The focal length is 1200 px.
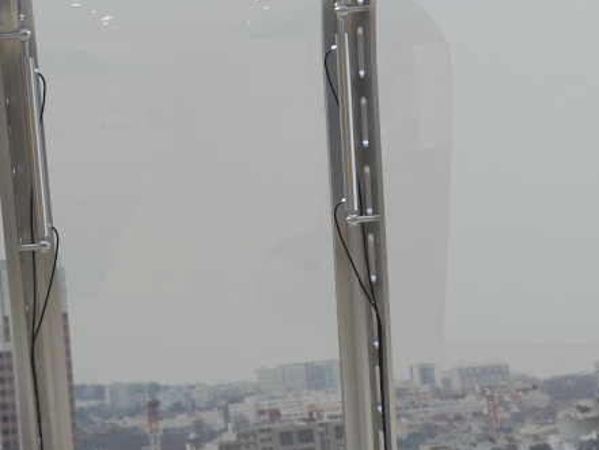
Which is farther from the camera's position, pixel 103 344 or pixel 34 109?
pixel 103 344

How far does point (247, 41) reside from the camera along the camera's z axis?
5.29 m

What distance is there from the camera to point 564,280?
5.66m

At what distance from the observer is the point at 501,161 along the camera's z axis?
5.55 m

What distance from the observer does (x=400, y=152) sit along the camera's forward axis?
5.47 metres

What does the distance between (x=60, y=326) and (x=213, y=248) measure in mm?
768

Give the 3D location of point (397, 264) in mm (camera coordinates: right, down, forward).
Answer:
(435, 179, 5519)

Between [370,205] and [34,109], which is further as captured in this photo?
[370,205]

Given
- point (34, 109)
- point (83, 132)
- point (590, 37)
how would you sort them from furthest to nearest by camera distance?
point (590, 37) > point (83, 132) > point (34, 109)

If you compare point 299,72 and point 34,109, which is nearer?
point 34,109

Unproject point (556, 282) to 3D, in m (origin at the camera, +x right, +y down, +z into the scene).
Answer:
(1.16, 0.26, 5.65)

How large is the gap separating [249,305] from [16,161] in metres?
1.22

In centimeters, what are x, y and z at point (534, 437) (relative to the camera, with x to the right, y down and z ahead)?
(108, 98, 571)

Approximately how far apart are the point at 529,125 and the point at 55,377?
7.85 ft

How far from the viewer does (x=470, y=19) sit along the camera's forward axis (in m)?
5.45

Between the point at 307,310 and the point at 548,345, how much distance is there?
1125 mm

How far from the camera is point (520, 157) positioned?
18.3 ft

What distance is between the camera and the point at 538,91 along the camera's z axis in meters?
5.55

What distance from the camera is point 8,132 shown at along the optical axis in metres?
4.93

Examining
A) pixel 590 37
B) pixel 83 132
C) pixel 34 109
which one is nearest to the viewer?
pixel 34 109

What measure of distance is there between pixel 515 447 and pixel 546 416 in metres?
0.20

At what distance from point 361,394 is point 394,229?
757 mm

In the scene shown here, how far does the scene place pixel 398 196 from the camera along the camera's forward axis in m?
5.49
